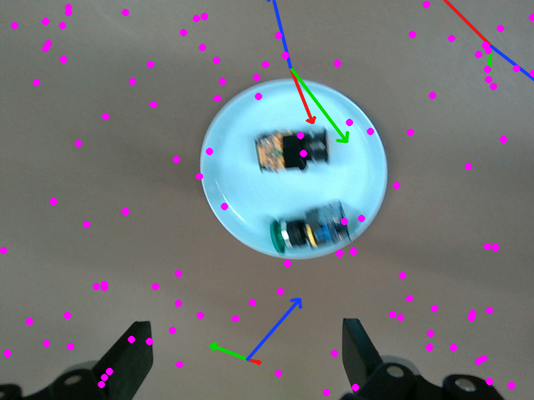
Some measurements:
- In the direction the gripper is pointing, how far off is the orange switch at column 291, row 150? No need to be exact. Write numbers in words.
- one hundred forty-three millimetres
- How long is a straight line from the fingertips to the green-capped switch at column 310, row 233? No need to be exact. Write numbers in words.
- one hundred seventy millimetres
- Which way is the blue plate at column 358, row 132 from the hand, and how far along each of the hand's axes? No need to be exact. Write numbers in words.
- right by ninety-six millimetres / up by one hundred seventeen millimetres / forward by one hundred fifty-nine millimetres
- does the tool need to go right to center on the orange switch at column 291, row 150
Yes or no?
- yes
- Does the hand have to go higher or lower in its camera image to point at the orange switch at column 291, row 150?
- up
